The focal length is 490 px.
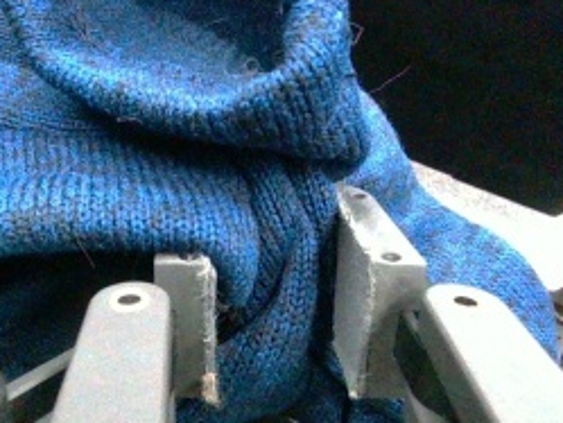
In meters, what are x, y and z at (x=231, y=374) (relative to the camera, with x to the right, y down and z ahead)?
(-0.009, 0.028, 0.086)

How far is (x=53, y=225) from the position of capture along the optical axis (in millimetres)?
69

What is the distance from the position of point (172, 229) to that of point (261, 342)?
0.027 meters

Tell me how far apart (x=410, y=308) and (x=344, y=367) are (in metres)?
0.018

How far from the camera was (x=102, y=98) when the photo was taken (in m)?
0.076

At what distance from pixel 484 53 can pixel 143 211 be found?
1.138 meters

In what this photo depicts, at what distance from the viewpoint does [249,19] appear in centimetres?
10.0

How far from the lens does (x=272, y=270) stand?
0.089 m

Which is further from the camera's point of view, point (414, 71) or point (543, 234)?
point (414, 71)

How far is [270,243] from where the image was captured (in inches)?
3.49

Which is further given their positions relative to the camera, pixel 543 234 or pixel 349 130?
pixel 543 234

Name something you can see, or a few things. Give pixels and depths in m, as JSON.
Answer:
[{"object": "blue sweater", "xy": [84, 148], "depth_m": 0.079}]

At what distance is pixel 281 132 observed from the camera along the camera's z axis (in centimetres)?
8.0

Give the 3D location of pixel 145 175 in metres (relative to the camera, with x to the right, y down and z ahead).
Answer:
(-0.023, -0.006, 0.080)

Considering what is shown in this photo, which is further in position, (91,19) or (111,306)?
(91,19)

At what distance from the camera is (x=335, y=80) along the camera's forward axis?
80mm

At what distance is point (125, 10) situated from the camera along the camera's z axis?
0.093 meters

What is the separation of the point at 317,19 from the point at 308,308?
4.9 centimetres
